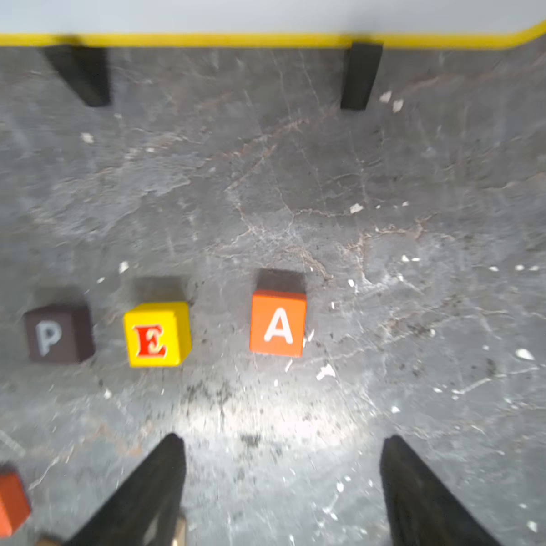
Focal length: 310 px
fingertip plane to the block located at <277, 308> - 0.075 meters
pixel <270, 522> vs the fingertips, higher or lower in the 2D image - lower
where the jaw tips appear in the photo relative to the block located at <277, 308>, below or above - below
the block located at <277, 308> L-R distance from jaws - 0.007 meters to the left
